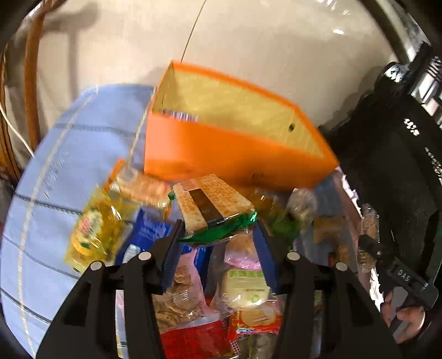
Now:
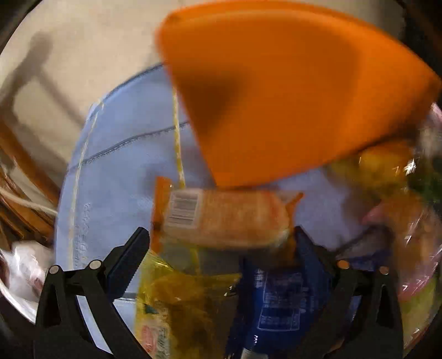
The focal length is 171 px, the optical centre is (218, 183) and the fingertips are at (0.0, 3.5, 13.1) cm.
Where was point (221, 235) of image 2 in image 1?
[139, 192]
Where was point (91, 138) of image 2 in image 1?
[81, 111]
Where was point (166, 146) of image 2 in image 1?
[127, 143]
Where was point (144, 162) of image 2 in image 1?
[112, 146]
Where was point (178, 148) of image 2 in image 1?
[133, 146]
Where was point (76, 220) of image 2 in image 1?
[54, 159]
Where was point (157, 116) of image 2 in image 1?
[128, 122]
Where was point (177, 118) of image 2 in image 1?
[139, 129]
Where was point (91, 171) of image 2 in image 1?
[76, 134]
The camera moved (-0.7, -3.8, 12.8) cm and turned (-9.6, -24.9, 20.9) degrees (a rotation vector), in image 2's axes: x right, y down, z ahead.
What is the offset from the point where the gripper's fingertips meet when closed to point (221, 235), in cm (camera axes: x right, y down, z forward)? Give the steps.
Same point in image 1: (139, 192)
Lens distortion: too large to triangulate
Depth ≈ 10.0 cm
Right of the camera = (x - centre x) · depth / focal length = (221 - 218) · 10.0 / 171 = 0.2 cm
Down from the camera = (y - centre y) · depth / focal length = (235 - 183) · 10.0 / 171 = 3.0 cm
From the fingertips = (right, down, depth) - fingertips = (0.2, 3.0, 10.0) - (0.0, 3.5, 13.1) = (0.2, -0.5, -3.1) cm
Between the fingers? maybe
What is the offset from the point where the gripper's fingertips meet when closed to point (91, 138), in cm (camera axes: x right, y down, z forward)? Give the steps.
Same point in image 1: (81, 111)
Lens distortion: too large to triangulate
Depth ≈ 20.4 cm
Right of the camera ≈ -19.8 cm
Down from the camera ≈ -7.0 cm
From the fingertips = (right, down, depth) - fingertips = (-19.8, -7.0, 20.4) - (0.0, 3.5, 13.1) = (-19.8, -10.5, 7.3) cm
Between the fingers? no
